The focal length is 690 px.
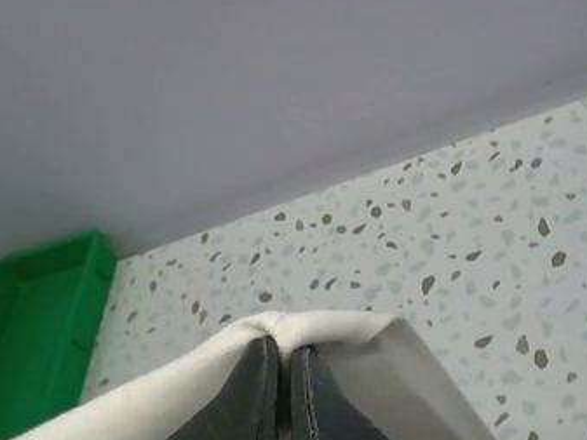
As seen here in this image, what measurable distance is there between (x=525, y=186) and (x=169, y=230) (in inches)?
20.72

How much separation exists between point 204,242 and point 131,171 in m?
0.144

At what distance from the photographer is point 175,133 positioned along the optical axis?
0.910 m

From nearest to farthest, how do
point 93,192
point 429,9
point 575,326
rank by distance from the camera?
point 575,326
point 429,9
point 93,192

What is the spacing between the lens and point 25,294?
114.7 cm

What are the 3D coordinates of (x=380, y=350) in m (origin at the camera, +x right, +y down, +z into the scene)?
(0.020, 0.030, 0.158)

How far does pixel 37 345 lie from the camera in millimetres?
1052

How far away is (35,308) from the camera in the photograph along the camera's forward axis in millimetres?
1109

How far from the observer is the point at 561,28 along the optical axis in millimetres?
775

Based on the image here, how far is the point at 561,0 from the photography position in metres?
0.748

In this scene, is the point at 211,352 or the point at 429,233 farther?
the point at 429,233

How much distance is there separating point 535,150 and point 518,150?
0.80 inches

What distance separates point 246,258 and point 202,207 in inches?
5.09

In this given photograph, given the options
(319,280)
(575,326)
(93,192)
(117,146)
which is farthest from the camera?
(93,192)

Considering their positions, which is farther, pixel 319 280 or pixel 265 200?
pixel 265 200

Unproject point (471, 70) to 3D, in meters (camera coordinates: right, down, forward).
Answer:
(0.209, -0.175, 0.820)

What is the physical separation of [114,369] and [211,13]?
1.610ft

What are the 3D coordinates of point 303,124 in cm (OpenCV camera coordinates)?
(1.3, -12.2, 89.2)

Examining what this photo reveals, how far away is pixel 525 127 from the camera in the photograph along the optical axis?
0.825 metres

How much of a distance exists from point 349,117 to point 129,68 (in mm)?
276

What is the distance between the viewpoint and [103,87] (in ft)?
2.806

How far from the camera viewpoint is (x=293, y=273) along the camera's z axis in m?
0.873
